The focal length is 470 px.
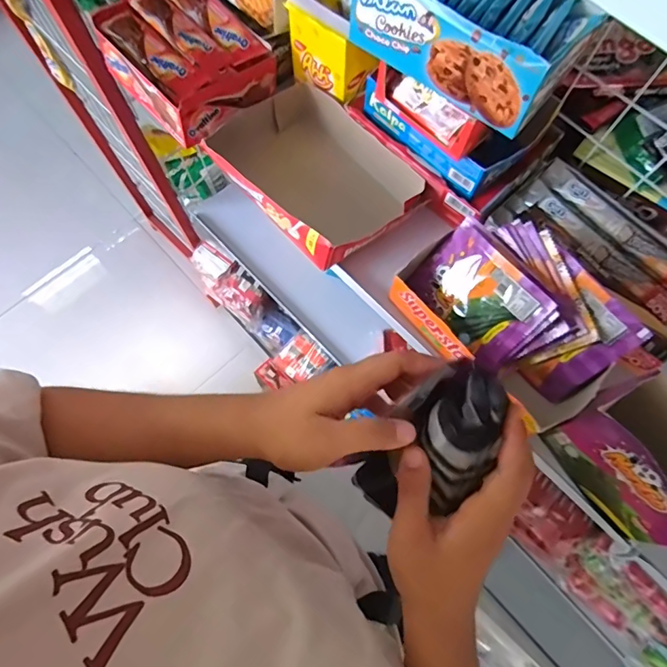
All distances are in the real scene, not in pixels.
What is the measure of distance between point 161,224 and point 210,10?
1.066m

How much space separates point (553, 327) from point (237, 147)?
16.23 inches

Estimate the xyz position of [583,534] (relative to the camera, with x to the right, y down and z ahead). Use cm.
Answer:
(38.6, 31.1, 71.9)

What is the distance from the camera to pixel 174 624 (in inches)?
8.40

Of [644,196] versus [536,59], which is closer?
[536,59]

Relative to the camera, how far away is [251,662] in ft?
0.718

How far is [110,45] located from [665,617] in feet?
3.467

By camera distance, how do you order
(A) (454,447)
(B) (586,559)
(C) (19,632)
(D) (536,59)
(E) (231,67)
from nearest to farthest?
(C) (19,632) < (A) (454,447) < (D) (536,59) < (E) (231,67) < (B) (586,559)

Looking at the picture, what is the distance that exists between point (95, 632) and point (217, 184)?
996 millimetres

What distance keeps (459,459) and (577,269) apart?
26.6 cm

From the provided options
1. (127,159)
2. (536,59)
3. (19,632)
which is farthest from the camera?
(127,159)

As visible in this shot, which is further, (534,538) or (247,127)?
(534,538)

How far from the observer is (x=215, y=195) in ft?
3.517

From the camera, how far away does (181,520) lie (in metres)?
0.249

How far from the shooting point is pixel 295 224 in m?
0.496

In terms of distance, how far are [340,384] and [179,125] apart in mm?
415

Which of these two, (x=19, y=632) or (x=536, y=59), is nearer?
(x=19, y=632)

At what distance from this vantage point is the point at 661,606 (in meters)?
0.657

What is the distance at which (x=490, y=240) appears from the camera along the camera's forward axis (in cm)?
47.0

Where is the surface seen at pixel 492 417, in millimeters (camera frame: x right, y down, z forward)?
(100, 53, 293)

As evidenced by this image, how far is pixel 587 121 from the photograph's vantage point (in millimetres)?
525

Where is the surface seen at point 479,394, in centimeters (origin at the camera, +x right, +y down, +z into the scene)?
(9.1, 3.8, 29.0)

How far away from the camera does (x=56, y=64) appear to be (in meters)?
0.740
